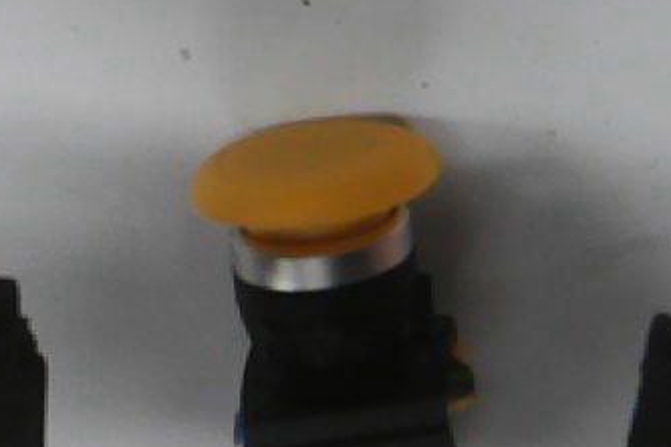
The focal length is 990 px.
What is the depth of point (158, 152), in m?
0.170
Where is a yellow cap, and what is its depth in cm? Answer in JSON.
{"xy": [327, 176], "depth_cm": 14.6}
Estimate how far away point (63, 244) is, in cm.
17.2
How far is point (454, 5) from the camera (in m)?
0.169
